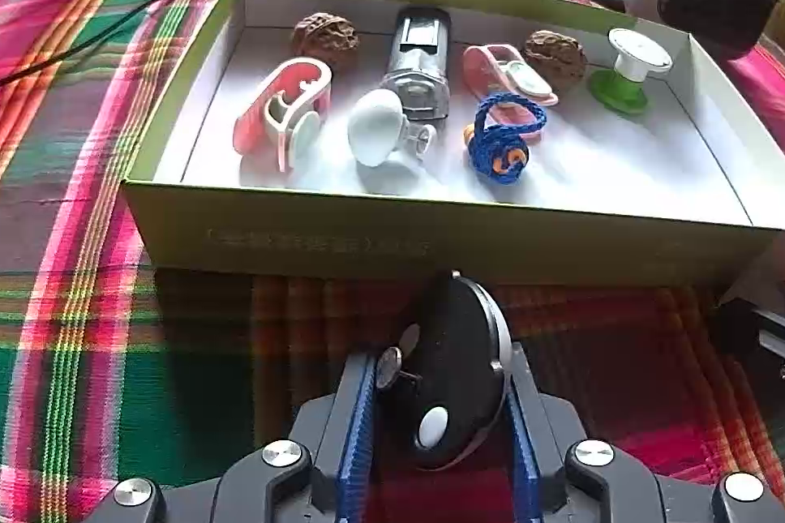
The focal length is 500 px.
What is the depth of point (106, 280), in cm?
12.6
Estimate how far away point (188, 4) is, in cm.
23.1
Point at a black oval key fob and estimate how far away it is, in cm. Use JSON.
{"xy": [442, 380], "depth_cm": 10.2}
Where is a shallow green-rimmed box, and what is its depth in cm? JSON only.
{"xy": [685, 194], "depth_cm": 20.1}
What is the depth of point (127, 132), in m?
0.166
